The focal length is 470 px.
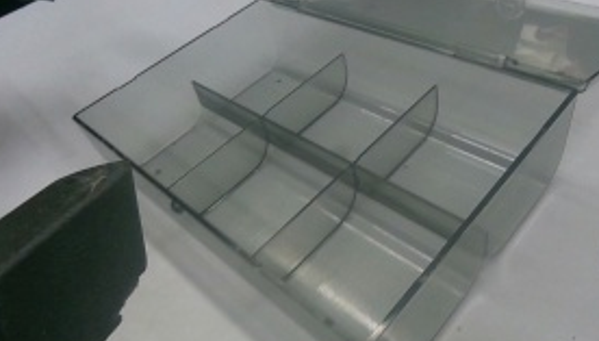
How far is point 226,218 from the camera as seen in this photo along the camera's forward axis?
22.2cm

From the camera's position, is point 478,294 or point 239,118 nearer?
point 478,294

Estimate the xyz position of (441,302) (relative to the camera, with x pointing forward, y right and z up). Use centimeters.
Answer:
(14.6, 4.5, -4.2)

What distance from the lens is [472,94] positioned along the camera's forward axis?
7.99 inches

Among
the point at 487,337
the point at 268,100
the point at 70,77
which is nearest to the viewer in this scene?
the point at 487,337

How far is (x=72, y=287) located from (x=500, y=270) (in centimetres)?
15.0

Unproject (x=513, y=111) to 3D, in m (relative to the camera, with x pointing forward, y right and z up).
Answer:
(0.191, 0.090, 0.025)

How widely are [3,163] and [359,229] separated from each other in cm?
22.9

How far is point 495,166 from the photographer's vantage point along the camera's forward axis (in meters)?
0.202

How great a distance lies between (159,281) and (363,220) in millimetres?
91

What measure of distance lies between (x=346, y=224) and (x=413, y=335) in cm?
6.9

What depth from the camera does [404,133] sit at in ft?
0.685

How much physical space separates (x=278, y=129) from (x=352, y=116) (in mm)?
50

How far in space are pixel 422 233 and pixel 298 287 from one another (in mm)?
53

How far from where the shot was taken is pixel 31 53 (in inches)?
15.80

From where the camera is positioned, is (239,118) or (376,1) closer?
(239,118)

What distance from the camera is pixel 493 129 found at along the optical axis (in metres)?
0.206

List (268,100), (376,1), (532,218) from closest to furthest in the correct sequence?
(532,218) < (268,100) < (376,1)

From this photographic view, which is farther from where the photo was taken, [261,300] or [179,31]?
[179,31]

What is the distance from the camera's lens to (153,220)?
23.4cm

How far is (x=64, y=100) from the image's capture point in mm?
336

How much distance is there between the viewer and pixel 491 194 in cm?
13.9

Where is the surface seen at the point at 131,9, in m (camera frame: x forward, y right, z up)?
(0.419, -0.143, 0.138)
